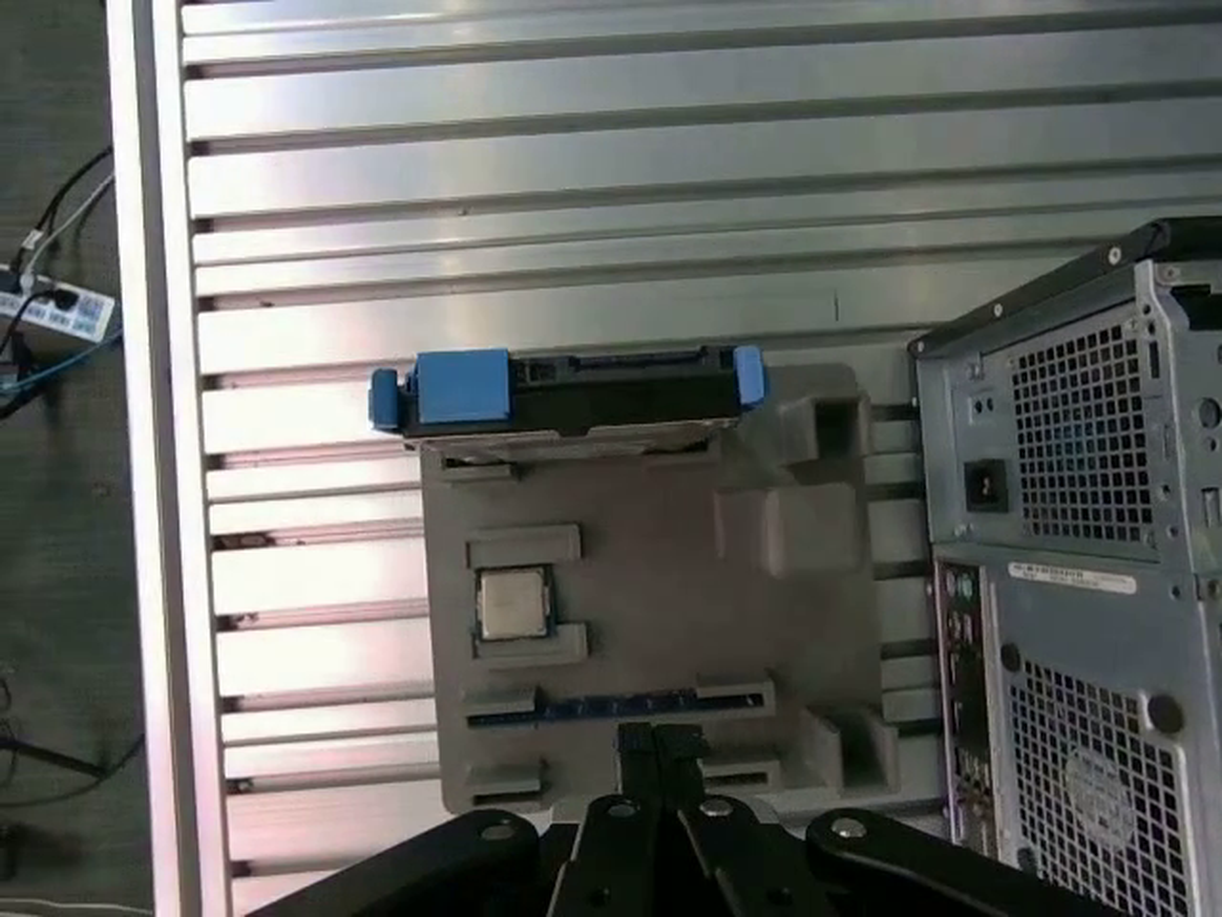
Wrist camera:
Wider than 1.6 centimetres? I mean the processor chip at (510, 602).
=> yes
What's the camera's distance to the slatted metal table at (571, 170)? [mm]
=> I'd estimate 386 millimetres.
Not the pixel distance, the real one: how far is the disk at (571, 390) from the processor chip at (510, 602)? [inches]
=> I'd say 6 inches.
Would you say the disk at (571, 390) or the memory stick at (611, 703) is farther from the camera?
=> The more distant is the memory stick.
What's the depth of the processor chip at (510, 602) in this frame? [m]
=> Roughly 0.36 metres from the viewpoint.
